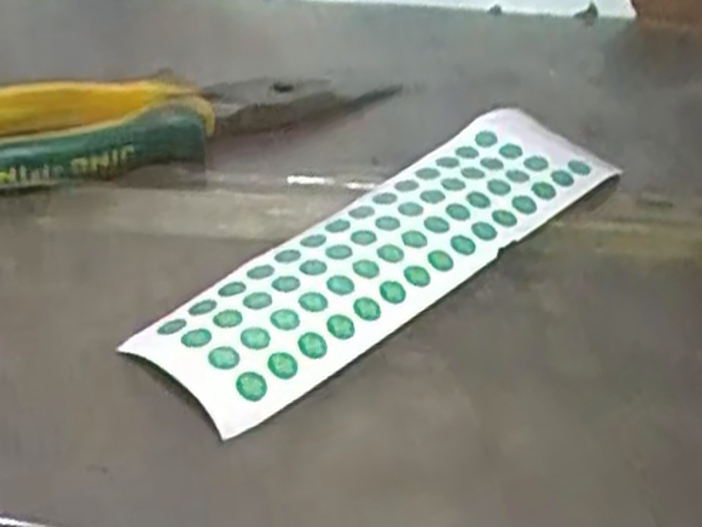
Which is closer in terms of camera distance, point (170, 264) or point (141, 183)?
point (170, 264)

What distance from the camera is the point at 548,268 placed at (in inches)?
14.34

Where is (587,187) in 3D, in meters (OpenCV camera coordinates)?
(0.096, -0.031, 0.399)

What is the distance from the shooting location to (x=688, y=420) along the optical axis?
0.314m

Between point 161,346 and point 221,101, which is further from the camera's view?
point 221,101

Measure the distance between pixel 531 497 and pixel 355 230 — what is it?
122 millimetres

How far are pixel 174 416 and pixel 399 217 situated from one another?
11.9 centimetres

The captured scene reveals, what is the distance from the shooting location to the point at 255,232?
37.3 centimetres

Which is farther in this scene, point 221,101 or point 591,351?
point 221,101

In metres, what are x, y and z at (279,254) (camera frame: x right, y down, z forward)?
(-0.025, -0.003, 0.352)

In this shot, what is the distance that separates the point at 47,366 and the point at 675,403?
0.654ft

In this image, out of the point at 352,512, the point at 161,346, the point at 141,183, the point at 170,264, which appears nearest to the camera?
the point at 352,512

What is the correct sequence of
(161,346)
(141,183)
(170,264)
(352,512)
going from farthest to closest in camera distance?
1. (141,183)
2. (170,264)
3. (161,346)
4. (352,512)

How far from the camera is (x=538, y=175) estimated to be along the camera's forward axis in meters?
0.401

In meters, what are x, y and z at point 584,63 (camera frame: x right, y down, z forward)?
(0.118, -0.101, 0.500)

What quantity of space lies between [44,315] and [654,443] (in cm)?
19.7

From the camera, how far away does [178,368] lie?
0.304 meters

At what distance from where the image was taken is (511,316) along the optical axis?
0.341 meters

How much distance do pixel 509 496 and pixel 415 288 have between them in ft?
0.282

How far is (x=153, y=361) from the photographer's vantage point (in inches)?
12.27

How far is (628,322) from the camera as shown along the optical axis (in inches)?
13.62

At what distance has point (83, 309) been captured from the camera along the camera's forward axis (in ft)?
1.062

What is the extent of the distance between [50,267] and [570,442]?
17.9 cm
